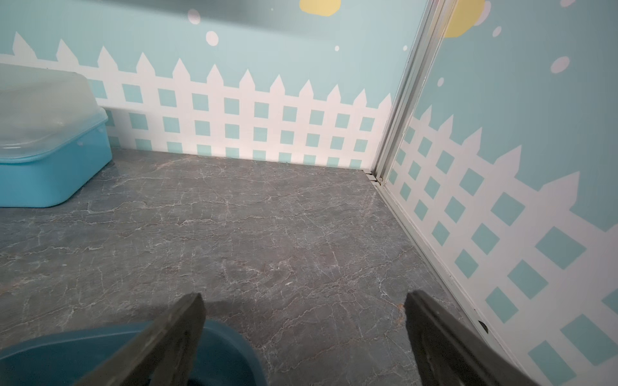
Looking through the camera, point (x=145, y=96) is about 0.413 m away.
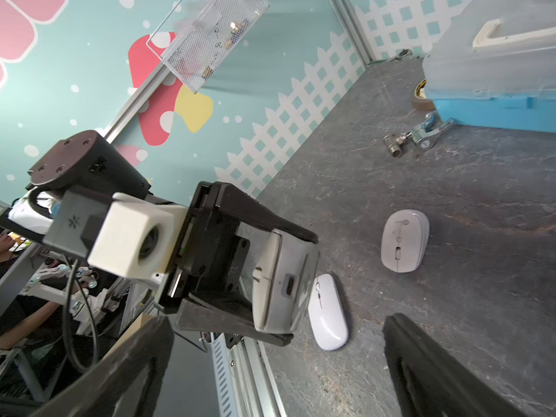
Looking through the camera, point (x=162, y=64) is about 0.568 m away.
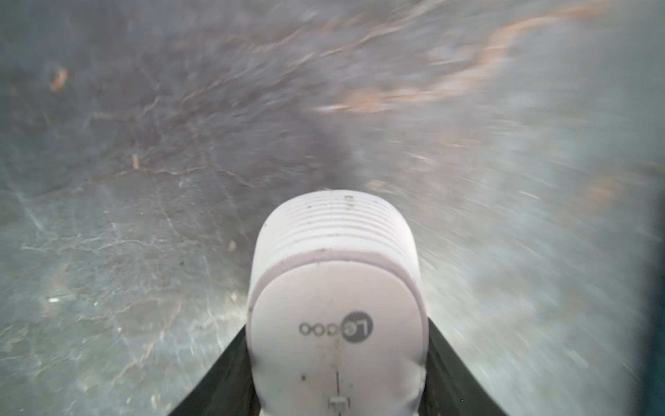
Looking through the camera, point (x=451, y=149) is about 0.129 m away.
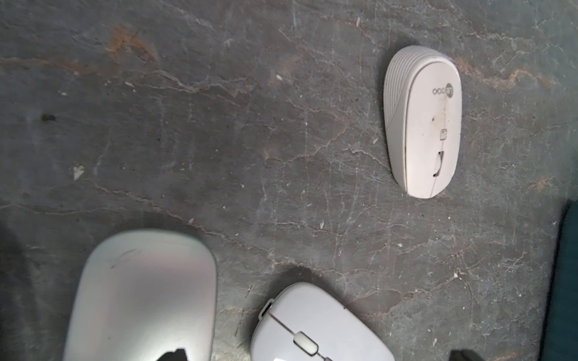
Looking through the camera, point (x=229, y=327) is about 0.165 m away.
